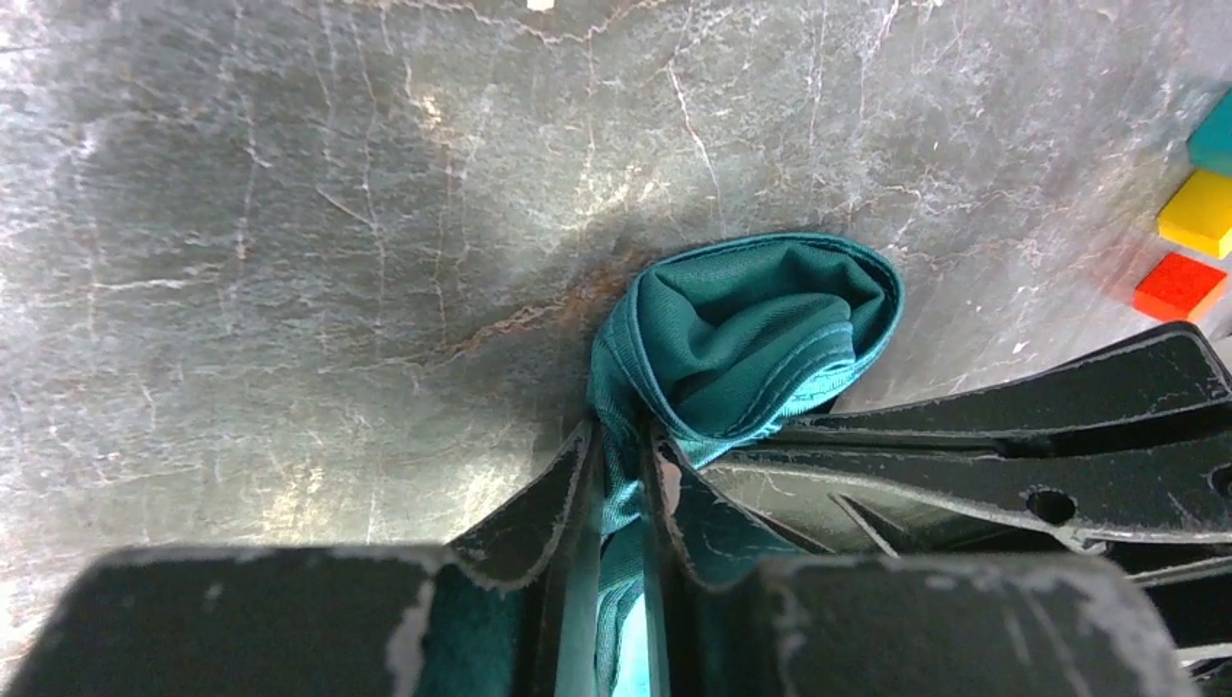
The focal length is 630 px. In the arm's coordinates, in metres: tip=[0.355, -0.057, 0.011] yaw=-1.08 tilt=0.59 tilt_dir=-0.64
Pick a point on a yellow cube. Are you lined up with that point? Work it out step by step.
Yellow cube: pixel (1194, 217)
Where the gripper would land: (609, 419)
Error right in the image ≈ 0.280 m
Error up in the image ≈ -0.009 m, ignoring height (the point only appears above the landing spot because of the viewpoint)
Image right, in the arm's axes = (cos(yaw), sin(yaw)) = (cos(-1.08), sin(-1.08)) = (0.471, -0.882)
Image up, in the arm's axes = (-sin(yaw), cos(yaw)) = (0.882, 0.471)
Move = error right × image right + error up × image up = 0.280 × (0.471, -0.882) + (-0.009) × (0.882, 0.471) = (0.124, -0.251) m
New position = tip + move = (0.355, -0.057) + (0.124, -0.251) = (0.479, -0.308) m
Length of the move = √(0.124² + (-0.251)²) = 0.280 m
Lined up (within 0.02 m)? 0.280 ≥ 0.02, so no
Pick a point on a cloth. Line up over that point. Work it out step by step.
Cloth: pixel (746, 327)
Where the gripper would land: (609, 419)
Error right in the image ≈ 0.026 m
Error up in the image ≈ 0.027 m
Image right, in the arm's axes = (cos(yaw), sin(yaw)) = (cos(-1.08), sin(-1.08)) = (0.471, -0.882)
Image up, in the arm's axes = (-sin(yaw), cos(yaw)) = (0.882, 0.471)
Move = error right × image right + error up × image up = 0.026 × (0.471, -0.882) + 0.027 × (0.882, 0.471) = (0.036, -0.010) m
New position = tip + move = (0.355, -0.057) + (0.036, -0.010) = (0.391, -0.067) m
Length of the move = √(0.036² + (-0.010)²) = 0.037 m
Lined up already (within 0.02 m)? 0.037 ≥ 0.02, so no
